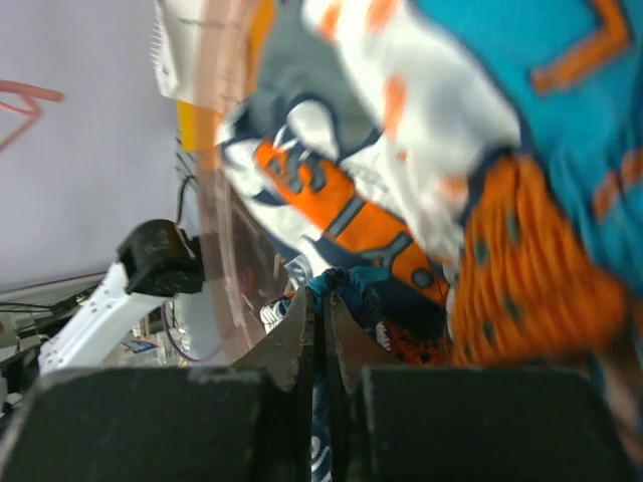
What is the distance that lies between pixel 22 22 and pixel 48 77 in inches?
2.78

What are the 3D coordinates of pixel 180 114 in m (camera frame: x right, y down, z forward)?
(-0.211, -0.190, 0.570)

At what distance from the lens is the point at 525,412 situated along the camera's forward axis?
3.1 centimetres

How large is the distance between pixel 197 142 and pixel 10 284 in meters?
0.468

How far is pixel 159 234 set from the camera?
45.1cm

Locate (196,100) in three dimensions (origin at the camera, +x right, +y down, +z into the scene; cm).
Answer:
(-16.8, -18.8, 50.8)

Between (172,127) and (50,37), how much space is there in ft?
0.689

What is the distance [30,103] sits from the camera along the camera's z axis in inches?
22.56

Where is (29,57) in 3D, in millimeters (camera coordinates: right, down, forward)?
(-412, -262, 542)

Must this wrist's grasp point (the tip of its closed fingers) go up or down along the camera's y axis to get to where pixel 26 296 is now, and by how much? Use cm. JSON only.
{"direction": "down", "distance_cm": 7.5}

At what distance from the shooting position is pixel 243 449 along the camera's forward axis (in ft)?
0.101

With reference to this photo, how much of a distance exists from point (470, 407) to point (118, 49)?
2.366ft

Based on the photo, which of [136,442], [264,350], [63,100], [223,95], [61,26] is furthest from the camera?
[63,100]

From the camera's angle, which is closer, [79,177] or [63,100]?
[63,100]

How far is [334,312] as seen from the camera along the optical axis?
0.373 ft

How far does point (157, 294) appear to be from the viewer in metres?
0.463

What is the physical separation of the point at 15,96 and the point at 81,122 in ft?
0.281

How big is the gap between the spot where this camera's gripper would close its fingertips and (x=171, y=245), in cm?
34.1

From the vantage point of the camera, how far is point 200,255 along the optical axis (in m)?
0.472

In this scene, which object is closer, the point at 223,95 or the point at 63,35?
the point at 223,95

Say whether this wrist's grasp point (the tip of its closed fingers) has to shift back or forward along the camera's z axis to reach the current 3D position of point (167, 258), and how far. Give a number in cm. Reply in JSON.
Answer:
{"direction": "forward", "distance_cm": 28.1}

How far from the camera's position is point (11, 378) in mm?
518

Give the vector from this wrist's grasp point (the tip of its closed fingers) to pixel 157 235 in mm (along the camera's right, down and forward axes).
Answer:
(-191, -31, 301)

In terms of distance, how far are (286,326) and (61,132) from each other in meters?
0.683

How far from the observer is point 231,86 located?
1.506ft

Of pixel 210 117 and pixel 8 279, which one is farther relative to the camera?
pixel 8 279

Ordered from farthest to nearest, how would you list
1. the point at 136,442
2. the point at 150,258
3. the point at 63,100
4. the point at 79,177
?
the point at 79,177, the point at 63,100, the point at 150,258, the point at 136,442
